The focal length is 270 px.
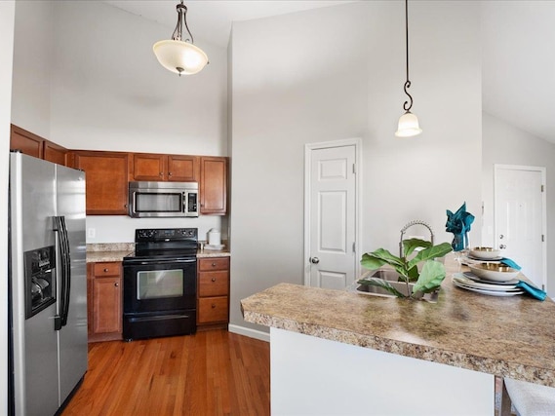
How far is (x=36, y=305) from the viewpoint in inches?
67.8

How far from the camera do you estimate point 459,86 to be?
7.45 ft

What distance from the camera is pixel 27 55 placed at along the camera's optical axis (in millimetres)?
2941

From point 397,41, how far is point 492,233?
315 centimetres

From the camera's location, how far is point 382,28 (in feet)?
8.32

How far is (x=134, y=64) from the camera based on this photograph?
146 inches

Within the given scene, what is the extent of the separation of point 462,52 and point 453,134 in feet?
2.37

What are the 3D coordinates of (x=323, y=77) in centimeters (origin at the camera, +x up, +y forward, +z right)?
(136, 280, 48)

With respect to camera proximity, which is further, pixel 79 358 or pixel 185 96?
pixel 185 96

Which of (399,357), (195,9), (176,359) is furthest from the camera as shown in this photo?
(195,9)

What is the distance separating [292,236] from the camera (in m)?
2.94

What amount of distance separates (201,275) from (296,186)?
1532 mm

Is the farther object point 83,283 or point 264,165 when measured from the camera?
point 264,165

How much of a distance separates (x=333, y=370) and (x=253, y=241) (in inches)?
89.9

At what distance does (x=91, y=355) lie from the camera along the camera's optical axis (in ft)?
9.18

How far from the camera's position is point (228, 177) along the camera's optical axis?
366 cm

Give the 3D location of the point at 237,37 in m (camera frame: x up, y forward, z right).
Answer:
(2.00, 3.20, -0.46)

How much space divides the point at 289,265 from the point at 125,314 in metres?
1.88

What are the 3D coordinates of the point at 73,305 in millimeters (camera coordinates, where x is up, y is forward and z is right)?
(-754, 2174, -1570)

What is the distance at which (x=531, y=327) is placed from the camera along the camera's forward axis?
2.62 feet

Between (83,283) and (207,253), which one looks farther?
(207,253)

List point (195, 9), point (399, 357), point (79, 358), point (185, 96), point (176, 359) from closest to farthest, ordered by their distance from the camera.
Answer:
point (399, 357), point (79, 358), point (176, 359), point (195, 9), point (185, 96)

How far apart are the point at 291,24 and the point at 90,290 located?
11.8 ft
